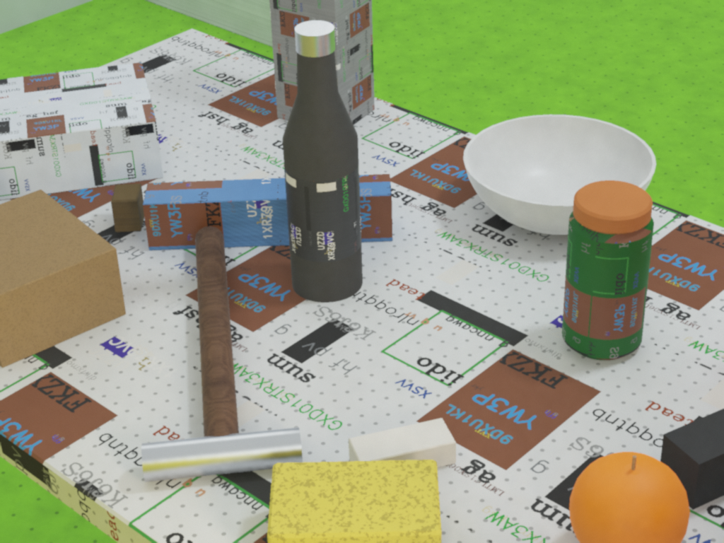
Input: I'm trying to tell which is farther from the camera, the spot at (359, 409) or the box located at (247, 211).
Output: the box located at (247, 211)
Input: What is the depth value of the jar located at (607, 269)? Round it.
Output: roughly 101 cm
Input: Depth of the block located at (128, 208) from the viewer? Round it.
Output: roughly 122 cm
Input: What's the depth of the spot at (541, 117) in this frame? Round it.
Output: roughly 128 cm
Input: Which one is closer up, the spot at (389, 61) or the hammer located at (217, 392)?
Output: the hammer located at (217, 392)
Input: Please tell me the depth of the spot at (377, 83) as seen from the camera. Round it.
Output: roughly 344 cm
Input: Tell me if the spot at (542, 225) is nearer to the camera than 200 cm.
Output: yes
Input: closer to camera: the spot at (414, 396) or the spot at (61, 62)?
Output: the spot at (414, 396)
